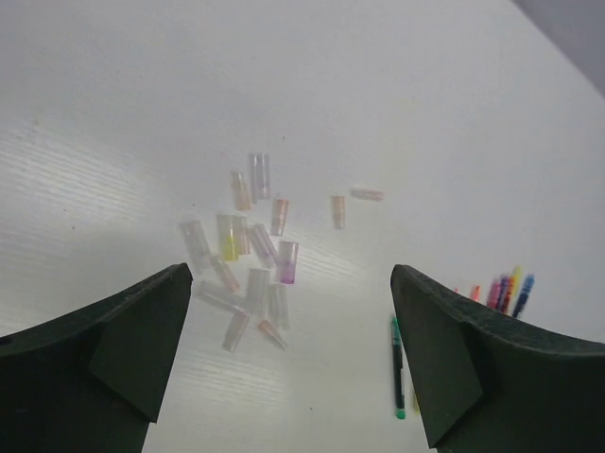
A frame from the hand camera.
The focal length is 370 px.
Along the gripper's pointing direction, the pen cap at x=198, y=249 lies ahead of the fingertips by 10.0 cm.
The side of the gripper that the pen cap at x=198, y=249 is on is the left.
